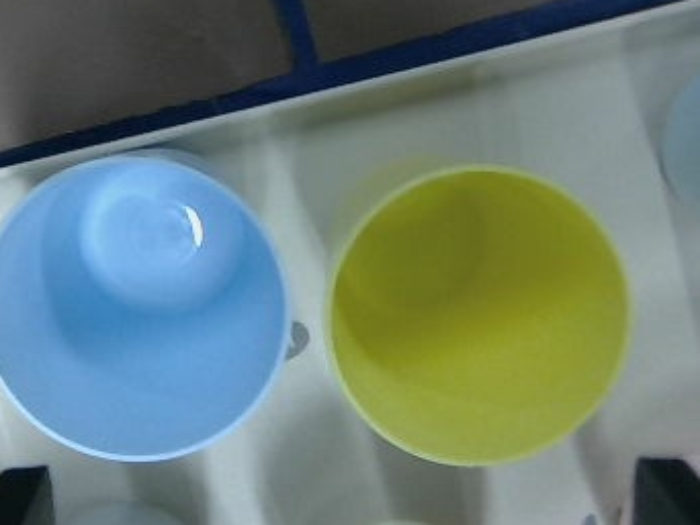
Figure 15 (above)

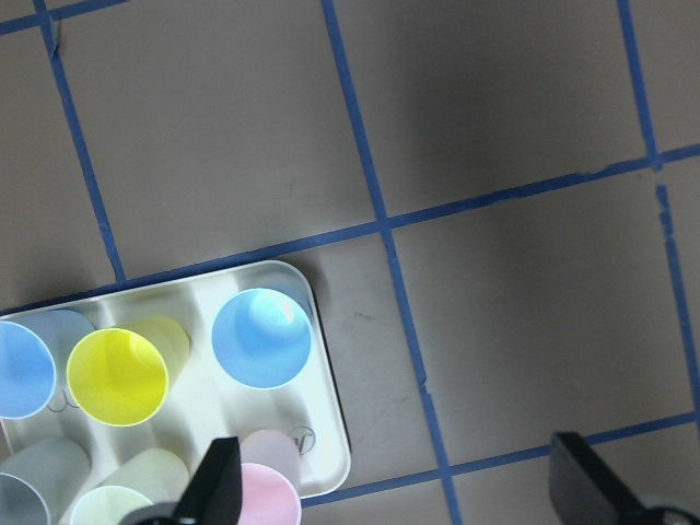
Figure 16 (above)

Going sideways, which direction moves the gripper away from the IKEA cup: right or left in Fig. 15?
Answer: right
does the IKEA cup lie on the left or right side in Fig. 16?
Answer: left
